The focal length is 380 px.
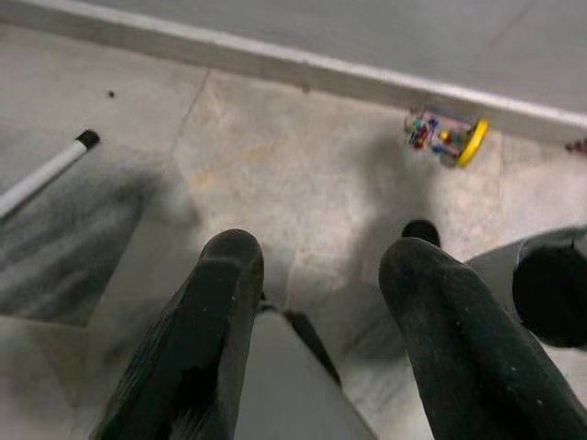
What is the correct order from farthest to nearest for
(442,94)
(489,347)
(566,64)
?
1. (442,94)
2. (566,64)
3. (489,347)

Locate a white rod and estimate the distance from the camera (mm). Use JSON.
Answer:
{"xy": [46, 169], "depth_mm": 584}

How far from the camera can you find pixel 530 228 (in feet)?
2.19

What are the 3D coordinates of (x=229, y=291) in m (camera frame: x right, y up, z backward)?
(-0.012, -0.013, -0.068)

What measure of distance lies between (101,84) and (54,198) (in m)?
0.22

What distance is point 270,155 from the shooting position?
0.65 metres

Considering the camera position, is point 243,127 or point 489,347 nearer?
point 489,347

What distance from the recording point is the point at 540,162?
682 mm

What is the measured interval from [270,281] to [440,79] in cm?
42.8

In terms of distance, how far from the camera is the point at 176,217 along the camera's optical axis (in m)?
0.64

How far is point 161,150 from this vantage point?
649mm

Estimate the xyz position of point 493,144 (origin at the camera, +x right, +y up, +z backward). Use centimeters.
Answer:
(36.4, 14.1, -67.8)

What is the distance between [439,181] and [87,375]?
69.1 cm

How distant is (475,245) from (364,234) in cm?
20.2

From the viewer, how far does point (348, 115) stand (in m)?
0.67

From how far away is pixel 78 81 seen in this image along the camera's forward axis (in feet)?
2.14

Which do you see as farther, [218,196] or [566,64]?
[218,196]

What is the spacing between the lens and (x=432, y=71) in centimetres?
56.0
